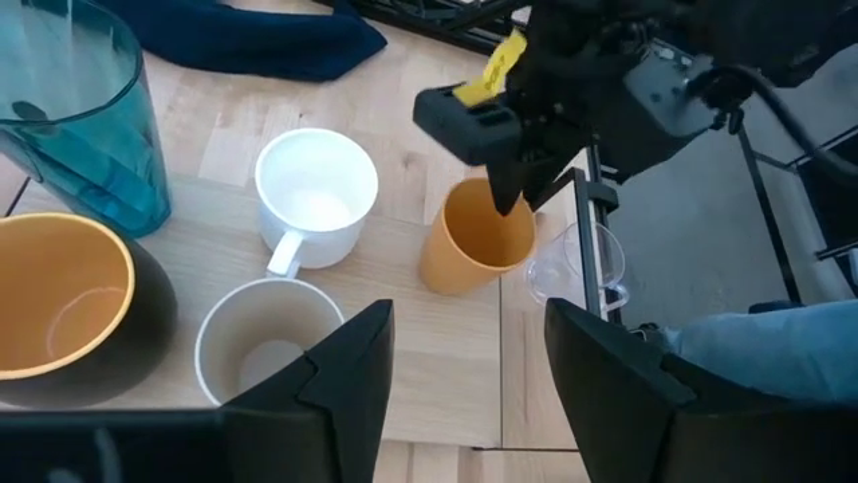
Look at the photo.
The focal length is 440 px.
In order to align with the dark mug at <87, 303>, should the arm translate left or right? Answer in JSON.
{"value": "left"}
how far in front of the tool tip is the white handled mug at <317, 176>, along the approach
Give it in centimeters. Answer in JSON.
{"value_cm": 21.5}
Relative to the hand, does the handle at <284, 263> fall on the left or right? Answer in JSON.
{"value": "left"}
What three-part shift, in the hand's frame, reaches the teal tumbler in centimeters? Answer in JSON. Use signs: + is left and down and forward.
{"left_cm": 18.7, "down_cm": -3.7, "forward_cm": 12.3}
